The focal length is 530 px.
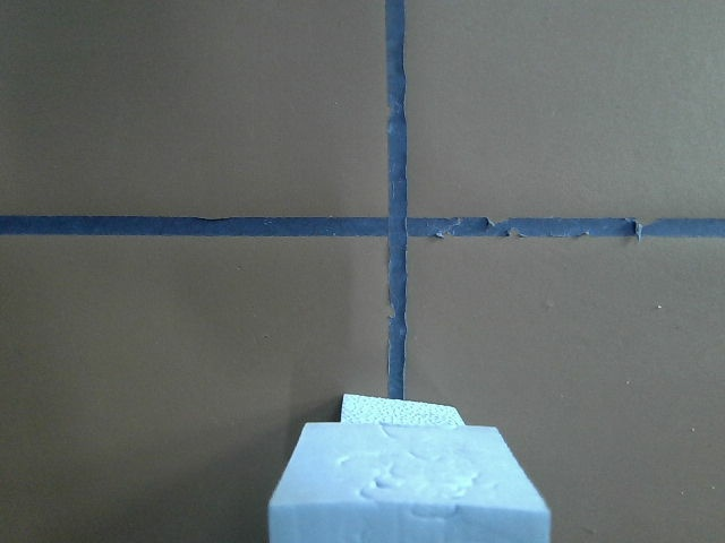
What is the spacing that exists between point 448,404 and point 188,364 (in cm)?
13.9

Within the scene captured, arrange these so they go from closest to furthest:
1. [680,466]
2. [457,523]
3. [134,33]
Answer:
1. [457,523]
2. [134,33]
3. [680,466]

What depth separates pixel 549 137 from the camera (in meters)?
0.27

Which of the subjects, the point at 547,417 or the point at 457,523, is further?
the point at 547,417

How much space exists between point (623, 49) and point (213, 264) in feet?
0.79

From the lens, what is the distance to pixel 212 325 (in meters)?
0.28

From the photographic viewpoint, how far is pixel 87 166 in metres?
0.27

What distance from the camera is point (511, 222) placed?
0.28 meters

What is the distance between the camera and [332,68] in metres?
0.27

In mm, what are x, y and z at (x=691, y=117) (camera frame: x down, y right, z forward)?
(-82, 172, 274)

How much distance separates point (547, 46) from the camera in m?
0.27

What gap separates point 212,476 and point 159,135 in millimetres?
182

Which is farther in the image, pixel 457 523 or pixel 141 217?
pixel 141 217

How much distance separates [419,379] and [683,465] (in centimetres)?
15.3

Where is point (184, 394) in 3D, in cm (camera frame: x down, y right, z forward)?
(6.4, -9.4, 27.8)

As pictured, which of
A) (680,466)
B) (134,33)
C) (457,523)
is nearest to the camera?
(457,523)

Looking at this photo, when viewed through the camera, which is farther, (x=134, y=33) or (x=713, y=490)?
(x=713, y=490)

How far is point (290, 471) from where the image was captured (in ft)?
0.44

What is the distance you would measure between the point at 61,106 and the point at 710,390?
37.3 centimetres

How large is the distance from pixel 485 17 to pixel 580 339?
175 millimetres

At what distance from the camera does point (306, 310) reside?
0.905 ft

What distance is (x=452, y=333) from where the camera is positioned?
278 millimetres

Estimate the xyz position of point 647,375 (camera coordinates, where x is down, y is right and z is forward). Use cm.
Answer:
(5.5, 15.3, 28.2)
